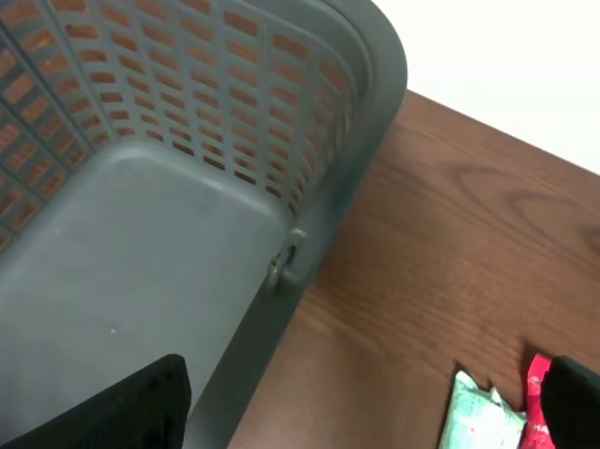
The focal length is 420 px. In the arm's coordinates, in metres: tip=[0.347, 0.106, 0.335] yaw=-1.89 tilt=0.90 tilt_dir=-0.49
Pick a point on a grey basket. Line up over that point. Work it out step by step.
Grey basket: pixel (170, 123)
Spot straight below the gripper: (286, 409)
Error right in the image: about -0.140 m
Error up in the image: about 0.261 m
Image right, in the arm's axes = (cos(yaw), sin(yaw)) = (cos(-1.89), sin(-1.89)) = (-0.314, -0.949)
Image up, in the arm's axes = (-sin(yaw), cos(yaw)) = (0.949, -0.314)
Move = error right * image right + error up * image up = -0.140 * (-0.314, -0.949) + 0.261 * (0.949, -0.314) = (0.292, 0.051) m
Goal = tip + move = (0.347, 0.106) + (0.292, 0.051) = (0.639, 0.157) m
Length of the move = sqrt(0.292^2 + 0.051^2) = 0.296 m
Lined up to begin with (within 0.02 m)? 0.296 >= 0.02, so no
